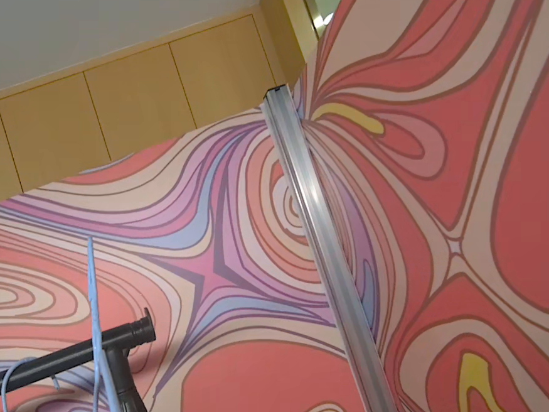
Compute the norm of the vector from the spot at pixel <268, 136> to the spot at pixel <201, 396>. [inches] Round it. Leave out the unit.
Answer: 16
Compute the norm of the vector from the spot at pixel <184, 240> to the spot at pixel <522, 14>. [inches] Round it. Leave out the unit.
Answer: 19
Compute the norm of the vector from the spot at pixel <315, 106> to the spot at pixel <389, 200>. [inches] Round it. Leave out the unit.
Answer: 7
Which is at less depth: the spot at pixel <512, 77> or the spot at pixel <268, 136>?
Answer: spot at pixel <512, 77>
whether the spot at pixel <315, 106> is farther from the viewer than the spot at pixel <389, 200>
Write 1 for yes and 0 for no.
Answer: 1
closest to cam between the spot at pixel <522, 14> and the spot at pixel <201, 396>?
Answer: spot at pixel <522, 14>
